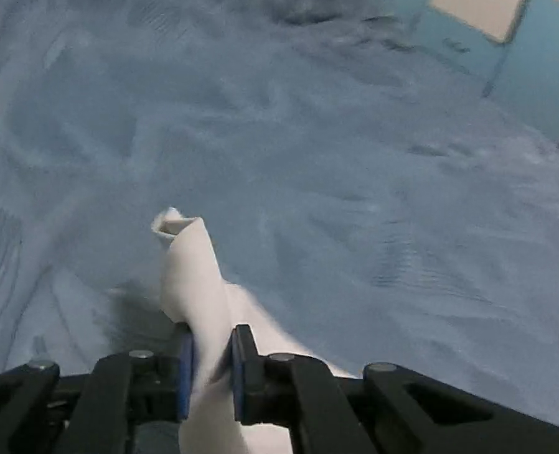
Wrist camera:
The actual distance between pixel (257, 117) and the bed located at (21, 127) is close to 21.6cm.
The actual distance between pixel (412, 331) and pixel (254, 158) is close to 18.4cm.
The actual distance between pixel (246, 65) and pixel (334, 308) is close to 35.8cm.
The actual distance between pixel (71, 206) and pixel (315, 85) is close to 37.2cm.
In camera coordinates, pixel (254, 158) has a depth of 37.4cm.
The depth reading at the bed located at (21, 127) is 29.1cm.
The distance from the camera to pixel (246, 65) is 53.0cm.
